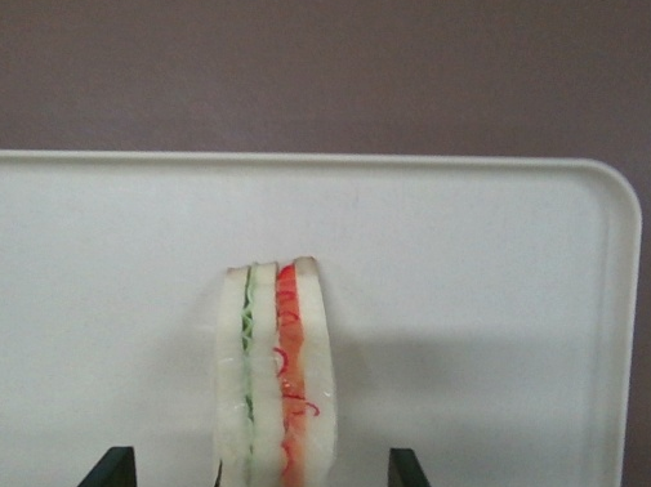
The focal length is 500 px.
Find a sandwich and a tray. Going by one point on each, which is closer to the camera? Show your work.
Sandwich: pixel (273, 411), depth ≈ 19.9 cm
Tray: pixel (43, 282), depth ≈ 25.7 cm
Depths: 19.9 < 25.7
Closer to the camera: sandwich
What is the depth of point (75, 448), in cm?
26.6
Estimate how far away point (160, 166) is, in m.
0.253
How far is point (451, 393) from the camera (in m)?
0.268
